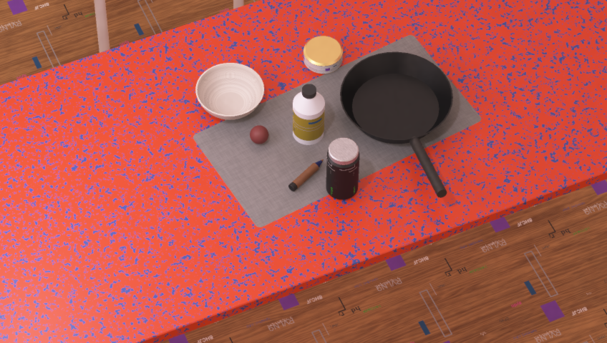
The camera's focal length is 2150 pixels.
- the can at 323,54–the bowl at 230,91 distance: 0.22 m
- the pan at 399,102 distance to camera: 4.60 m
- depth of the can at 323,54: 4.63 m
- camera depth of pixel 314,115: 4.45 m
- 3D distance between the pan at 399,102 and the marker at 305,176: 0.29 m
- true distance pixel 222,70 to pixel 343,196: 0.41 m
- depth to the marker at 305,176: 4.46 m
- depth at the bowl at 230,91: 4.61 m
